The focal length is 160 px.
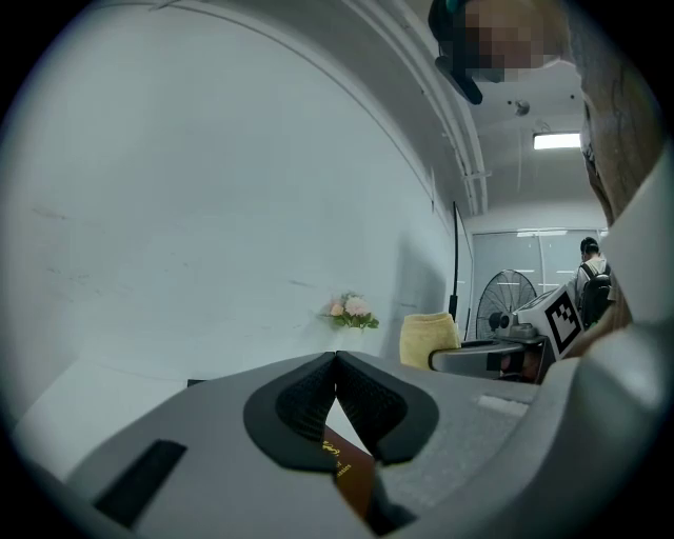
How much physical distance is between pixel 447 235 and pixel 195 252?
248.8cm

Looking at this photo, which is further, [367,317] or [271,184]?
[367,317]

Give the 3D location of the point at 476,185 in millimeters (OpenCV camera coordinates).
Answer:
(2007, -1199, 1690)

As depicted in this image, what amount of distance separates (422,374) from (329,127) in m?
0.849

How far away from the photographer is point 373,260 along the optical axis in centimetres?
73.3

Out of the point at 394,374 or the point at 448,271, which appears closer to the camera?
the point at 394,374

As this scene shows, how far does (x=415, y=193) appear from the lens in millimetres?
1166

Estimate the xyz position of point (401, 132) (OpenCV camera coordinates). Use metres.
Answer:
(0.596, -1.263, 1.133)

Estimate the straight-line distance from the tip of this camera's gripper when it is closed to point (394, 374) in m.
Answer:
0.044

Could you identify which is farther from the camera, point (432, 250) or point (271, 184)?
point (432, 250)

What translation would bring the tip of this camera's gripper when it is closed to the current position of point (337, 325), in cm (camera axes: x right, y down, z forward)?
(-0.6, 16.2, 47.0)

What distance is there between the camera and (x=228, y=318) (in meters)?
0.345

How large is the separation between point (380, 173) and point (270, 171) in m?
0.655

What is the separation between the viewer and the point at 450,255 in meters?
2.005

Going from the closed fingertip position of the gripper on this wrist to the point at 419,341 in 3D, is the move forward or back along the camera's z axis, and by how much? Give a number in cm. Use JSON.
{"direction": "forward", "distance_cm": 5.0}

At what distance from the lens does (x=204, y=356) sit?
29.6cm

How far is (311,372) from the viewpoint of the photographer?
7.8 cm

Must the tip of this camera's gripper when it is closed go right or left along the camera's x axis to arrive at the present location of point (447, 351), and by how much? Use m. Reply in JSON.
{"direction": "right", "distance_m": 0.115}

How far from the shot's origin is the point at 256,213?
0.396 meters

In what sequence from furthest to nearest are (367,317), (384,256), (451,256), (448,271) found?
(451,256) > (448,271) > (384,256) > (367,317)

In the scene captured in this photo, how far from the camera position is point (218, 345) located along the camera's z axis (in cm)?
32.3

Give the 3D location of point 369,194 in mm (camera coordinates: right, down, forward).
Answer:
(158, -367, 728)

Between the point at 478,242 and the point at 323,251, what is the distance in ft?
9.858

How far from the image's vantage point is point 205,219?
31.1 cm

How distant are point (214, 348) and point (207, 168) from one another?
0.460 meters

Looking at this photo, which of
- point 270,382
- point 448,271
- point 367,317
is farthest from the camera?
point 448,271

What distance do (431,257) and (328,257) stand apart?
1197 mm
